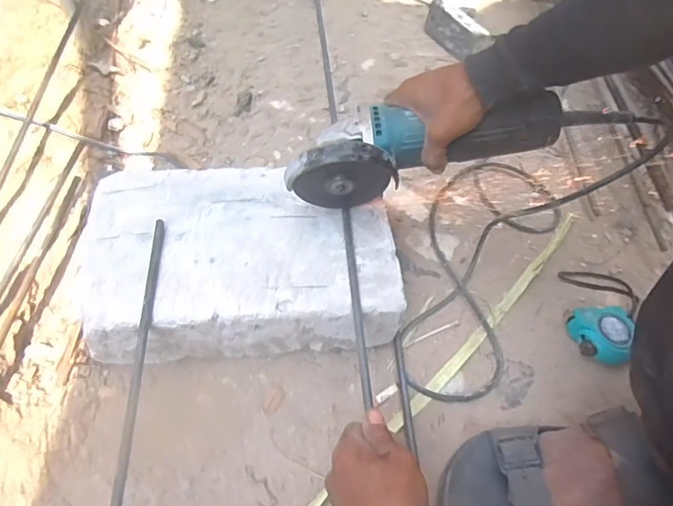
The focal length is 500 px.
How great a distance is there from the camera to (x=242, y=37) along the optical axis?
91.6 centimetres

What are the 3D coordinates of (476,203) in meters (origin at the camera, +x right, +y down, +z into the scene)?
(0.201, -0.070, 0.710)

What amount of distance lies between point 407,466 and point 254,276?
0.762ft

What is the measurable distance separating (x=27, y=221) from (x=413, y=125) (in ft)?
1.56

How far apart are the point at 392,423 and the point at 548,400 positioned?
18.0 centimetres

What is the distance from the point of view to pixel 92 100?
0.76 meters

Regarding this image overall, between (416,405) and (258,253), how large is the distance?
233 mm

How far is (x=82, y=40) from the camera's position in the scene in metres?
0.81

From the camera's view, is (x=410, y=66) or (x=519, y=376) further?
(x=410, y=66)

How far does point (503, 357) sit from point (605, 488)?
174 mm

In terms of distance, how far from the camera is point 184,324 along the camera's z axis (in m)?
0.47

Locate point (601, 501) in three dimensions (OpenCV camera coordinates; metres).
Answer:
(0.225, 0.211, 0.421)

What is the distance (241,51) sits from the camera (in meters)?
0.89

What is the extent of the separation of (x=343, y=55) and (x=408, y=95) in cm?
46.7

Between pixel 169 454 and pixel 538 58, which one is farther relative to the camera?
pixel 169 454

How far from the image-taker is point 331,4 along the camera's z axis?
3.292 ft

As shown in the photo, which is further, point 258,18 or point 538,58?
point 258,18

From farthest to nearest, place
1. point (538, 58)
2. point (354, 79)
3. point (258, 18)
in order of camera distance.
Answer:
point (258, 18)
point (354, 79)
point (538, 58)

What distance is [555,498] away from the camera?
0.42 m

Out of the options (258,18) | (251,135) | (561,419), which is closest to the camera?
(561,419)

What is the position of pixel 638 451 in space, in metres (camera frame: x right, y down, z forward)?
(0.258, 0.170, 0.424)

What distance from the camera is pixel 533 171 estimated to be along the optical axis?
0.74 meters

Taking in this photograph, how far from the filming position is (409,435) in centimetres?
50.5
